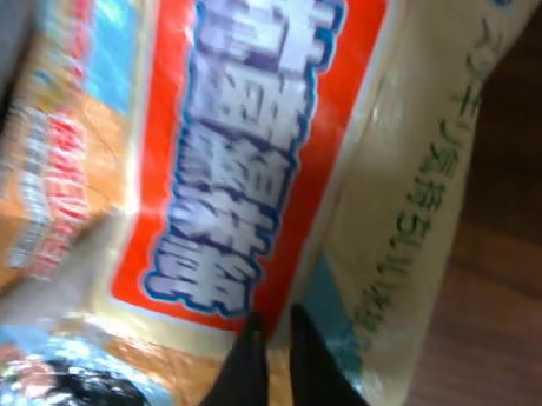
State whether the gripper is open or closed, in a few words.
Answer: Slightly open
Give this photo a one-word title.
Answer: Packaging
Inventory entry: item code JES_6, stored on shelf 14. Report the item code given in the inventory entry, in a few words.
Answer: Item code JES_6
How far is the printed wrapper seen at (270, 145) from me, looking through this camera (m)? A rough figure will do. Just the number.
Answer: 0.08
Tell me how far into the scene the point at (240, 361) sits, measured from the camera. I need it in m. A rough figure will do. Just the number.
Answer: 0.07
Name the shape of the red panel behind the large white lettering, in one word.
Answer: Rectangle
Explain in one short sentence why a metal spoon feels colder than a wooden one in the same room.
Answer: Metal conducts heat away from your hand faster than wood does.
